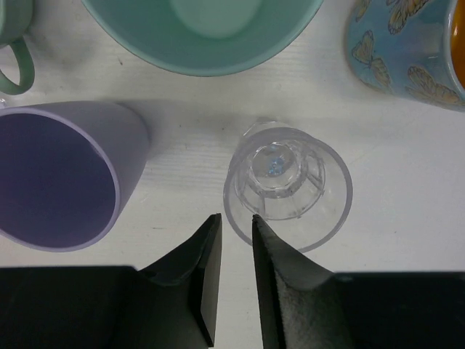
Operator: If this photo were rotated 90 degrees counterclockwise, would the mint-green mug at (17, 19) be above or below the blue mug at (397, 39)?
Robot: Below.
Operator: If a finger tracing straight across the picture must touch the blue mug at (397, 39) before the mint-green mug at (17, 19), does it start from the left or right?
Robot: Right.
